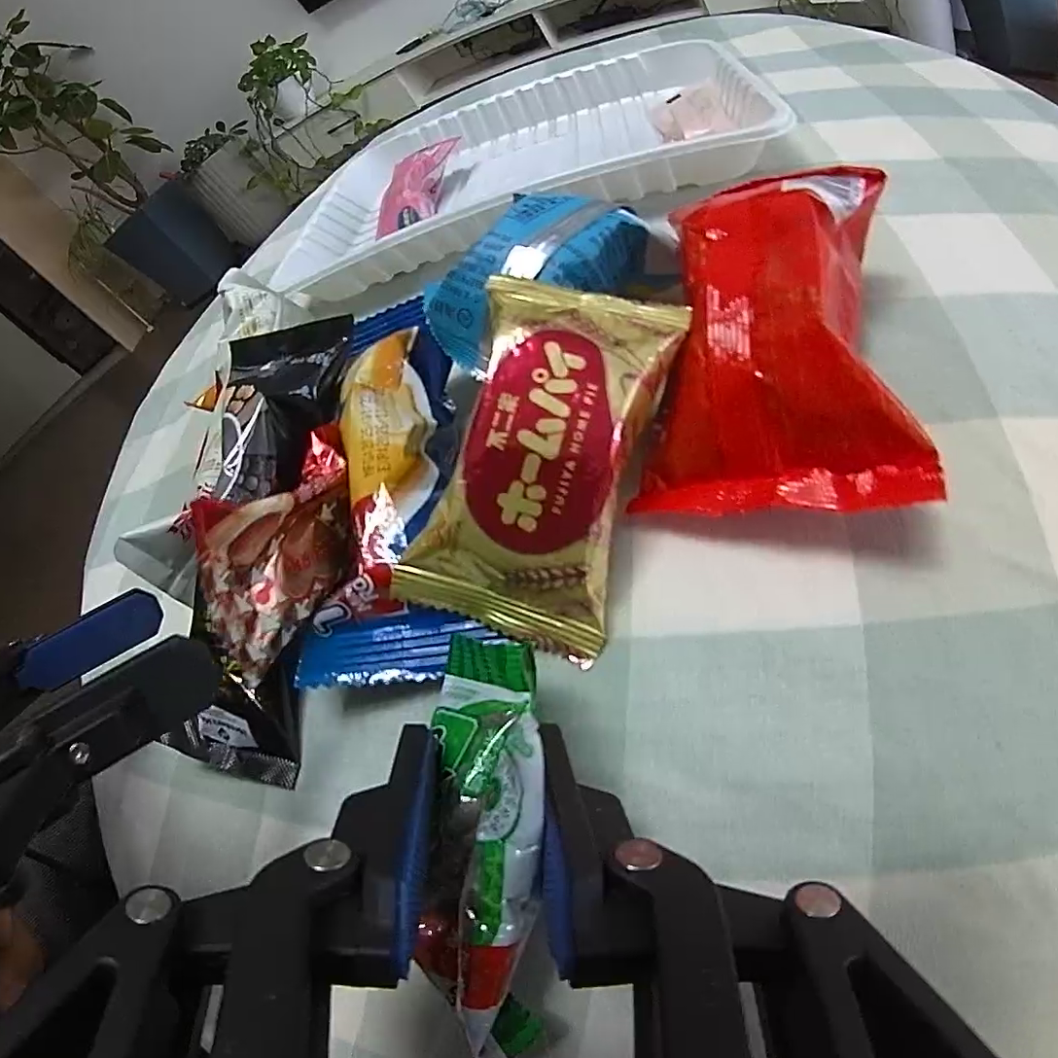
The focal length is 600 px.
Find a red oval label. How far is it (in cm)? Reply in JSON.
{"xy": [537, 450], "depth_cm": 12.8}
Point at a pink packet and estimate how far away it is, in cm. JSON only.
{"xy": [418, 174], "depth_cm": 28.7}
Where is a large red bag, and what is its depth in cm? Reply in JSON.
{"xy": [775, 415], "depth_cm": 11.8}
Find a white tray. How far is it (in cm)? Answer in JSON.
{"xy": [575, 129], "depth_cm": 28.9}
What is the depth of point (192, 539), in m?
0.189
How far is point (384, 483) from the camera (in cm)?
15.5
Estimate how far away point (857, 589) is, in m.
0.115
